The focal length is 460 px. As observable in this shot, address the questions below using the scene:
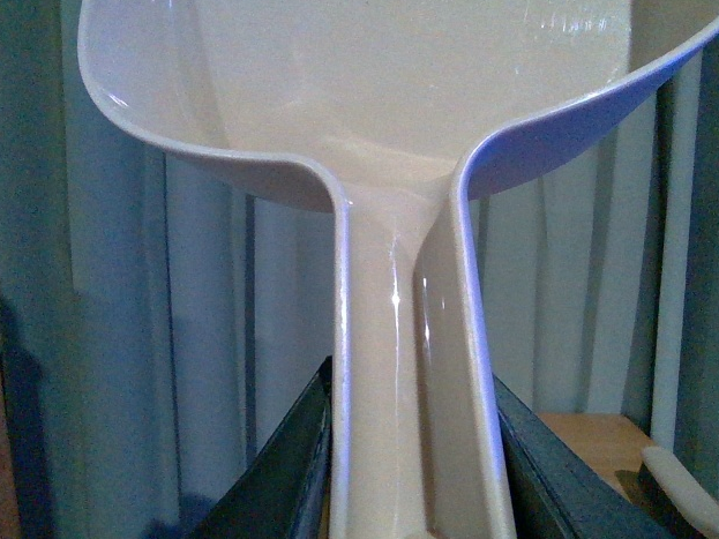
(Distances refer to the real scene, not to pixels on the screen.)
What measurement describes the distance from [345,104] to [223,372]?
24.89 inches

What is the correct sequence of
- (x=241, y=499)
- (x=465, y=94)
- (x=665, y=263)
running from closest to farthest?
1. (x=241, y=499)
2. (x=465, y=94)
3. (x=665, y=263)

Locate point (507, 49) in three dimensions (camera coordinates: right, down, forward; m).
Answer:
(0.058, -0.086, 0.180)

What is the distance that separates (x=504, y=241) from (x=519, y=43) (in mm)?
563

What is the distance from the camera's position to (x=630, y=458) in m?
0.64

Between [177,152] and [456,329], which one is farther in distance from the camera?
[177,152]

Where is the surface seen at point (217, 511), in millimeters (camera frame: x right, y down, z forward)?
(-19, 32, 61)

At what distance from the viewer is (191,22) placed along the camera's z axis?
19.8 cm

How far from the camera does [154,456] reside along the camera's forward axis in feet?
2.47

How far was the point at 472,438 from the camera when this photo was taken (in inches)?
2.87

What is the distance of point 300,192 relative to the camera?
0.11m

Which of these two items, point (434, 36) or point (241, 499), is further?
point (434, 36)

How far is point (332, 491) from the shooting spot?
7.2 centimetres

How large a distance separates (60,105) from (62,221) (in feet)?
0.59

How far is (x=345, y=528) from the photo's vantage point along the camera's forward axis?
71mm

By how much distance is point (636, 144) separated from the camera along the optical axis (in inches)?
25.92

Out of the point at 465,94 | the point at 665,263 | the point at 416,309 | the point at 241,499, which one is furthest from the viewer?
the point at 665,263

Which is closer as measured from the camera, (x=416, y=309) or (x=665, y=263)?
(x=416, y=309)

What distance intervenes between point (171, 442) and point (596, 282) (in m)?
0.74

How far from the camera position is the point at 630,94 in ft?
0.30

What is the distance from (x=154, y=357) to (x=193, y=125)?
2.139 ft

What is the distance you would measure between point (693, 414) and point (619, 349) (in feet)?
0.43

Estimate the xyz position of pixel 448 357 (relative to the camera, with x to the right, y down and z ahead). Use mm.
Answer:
(16, 16, 84)
